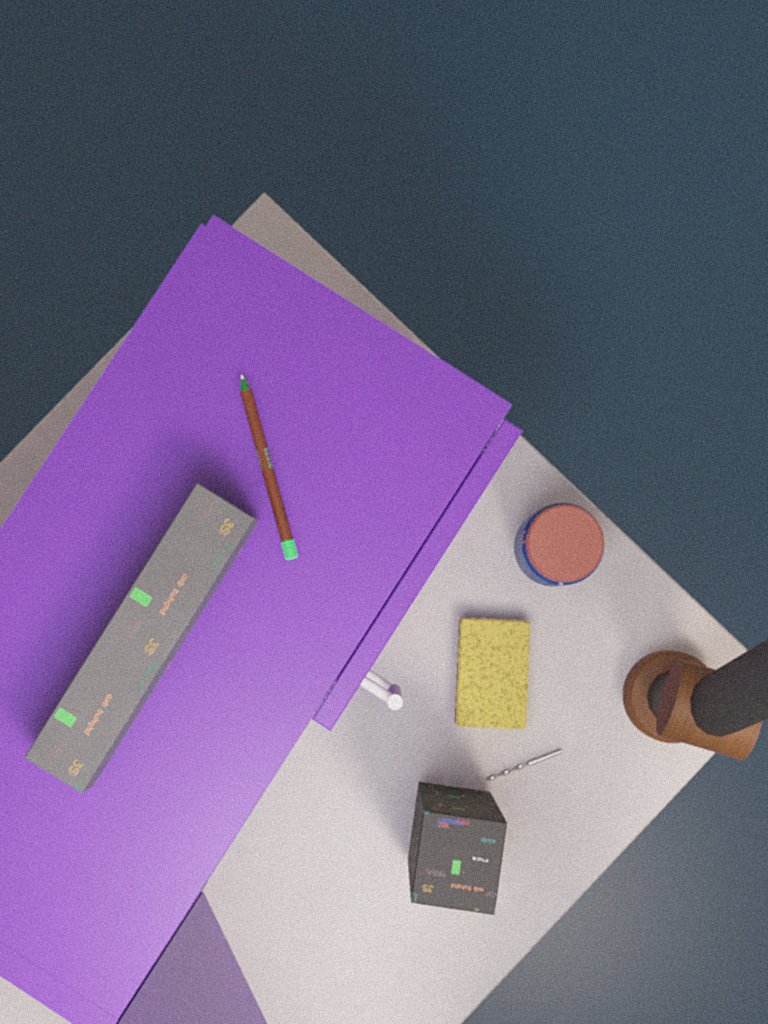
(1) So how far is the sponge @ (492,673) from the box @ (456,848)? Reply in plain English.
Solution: Roughly 0.22 m.
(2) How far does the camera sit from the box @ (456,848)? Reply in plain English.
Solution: About 1.19 m from the camera.
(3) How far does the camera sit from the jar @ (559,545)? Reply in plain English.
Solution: The depth is 1.29 m.
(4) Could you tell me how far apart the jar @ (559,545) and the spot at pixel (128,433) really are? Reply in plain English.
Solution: ~0.47 m
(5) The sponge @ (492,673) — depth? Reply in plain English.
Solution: Maybe 1.37 m.
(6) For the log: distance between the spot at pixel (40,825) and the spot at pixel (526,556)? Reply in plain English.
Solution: Estimated: 0.53 m.
